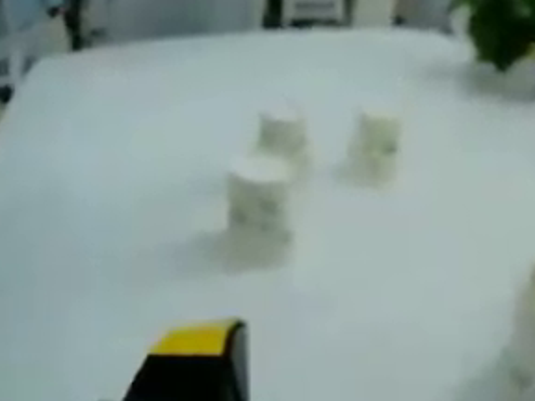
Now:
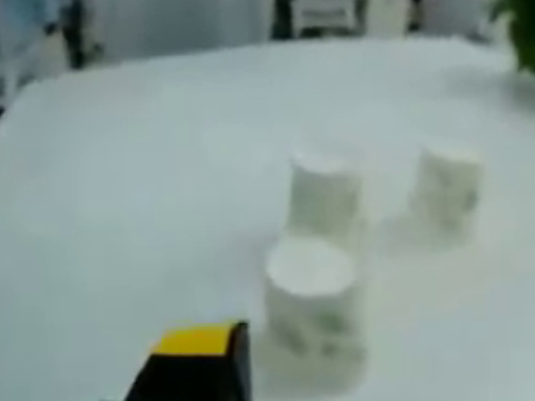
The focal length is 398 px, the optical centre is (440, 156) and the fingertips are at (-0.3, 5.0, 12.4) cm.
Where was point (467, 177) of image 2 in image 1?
[386, 130]
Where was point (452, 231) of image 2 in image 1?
[377, 174]
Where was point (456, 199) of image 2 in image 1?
[375, 146]
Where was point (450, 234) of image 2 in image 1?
[376, 178]
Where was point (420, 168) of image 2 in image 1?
[358, 125]
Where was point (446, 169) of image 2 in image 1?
[373, 124]
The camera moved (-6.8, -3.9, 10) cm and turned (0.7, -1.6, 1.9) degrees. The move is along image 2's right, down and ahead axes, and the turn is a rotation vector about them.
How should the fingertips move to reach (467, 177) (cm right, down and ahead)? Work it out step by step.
Same point in image 1: (386, 130)
Lens distortion: small
With the camera's turn undone = (386, 130) rotated by (-0.7, 1.6, -1.9) degrees = (397, 137)
Parallax in x = 397 - 467 = -70 px
Pixels from centre = 397 - 440 = -43 px
Depth = (focal length · move right - pixels from centre · move ahead) / parallax = (398 · (-6.8) - (-43) · 10) / (-70) = (-2706.4 - (-430)) / (-70) = -2276.4 / (-70) = 32.5 cm
Right of the camera = (x - centre x) · depth / focal length = (467 - 440) · 32.5 / 398 = 2.2 cm
Down from the camera = (y - centre y) · depth / focal length = (177 - 156) · 32.5 / 398 = 1.7 cm
Offset = (right, down, depth) - fingertips = (2.2, 1.7, 32.5) - (-0.3, 5.0, 12.4) = (2.5, -3.3, 20.1) cm
Between the fingers? no
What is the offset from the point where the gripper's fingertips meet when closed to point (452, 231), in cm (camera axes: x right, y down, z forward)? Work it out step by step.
Same point in image 1: (377, 174)
Lens distortion: small
With the camera's turn undone = (377, 174) rotated by (-0.7, 1.6, -1.9) degrees = (389, 181)
Parallax in x = 389 - 452 = -63 px
Pixels from centre = 389 - 440 = -51 px
Depth = (focal length · move right - pixels from centre · move ahead) / parallax = (398 · (-6.8) - (-51) · 10) / (-63) = (-2706.4 - (-510)) / (-63) = -2196.4 / (-63) = 34.9 cm
Right of the camera = (x - centre x) · depth / focal length = (452 - 440) · 34.9 / 398 = 1.1 cm
Down from the camera = (y - centre y) · depth / focal length = (231 - 156) · 34.9 / 398 = 6.6 cm
Offset = (right, down, depth) - fingertips = (1.1, 6.6, 34.9) - (-0.3, 5.0, 12.4) = (1.4, 1.6, 22.5) cm
Between the fingers? no
